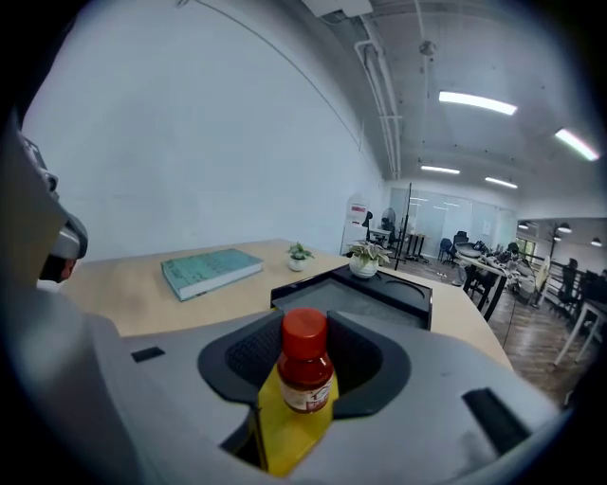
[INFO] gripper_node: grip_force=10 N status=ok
What's the distance from my viewpoint to the small bottle at (305, 372)? I need it in millimetres. Number only.
=> 80
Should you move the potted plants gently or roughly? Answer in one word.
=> Gently
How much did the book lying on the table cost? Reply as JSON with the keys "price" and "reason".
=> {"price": null, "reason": "The photo doesn't show what the book cost."}
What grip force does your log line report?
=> 10 N
What is the distance between the camera and the point at (258, 160)? I need it in millimetres. Number only.
=> 760
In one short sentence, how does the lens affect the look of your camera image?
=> It's a wide fisheye-style view, with curved lines and dark corners.
For this image, determine the depth of the point at (367, 200). I need it in millimetres. Number only.
=> 1953
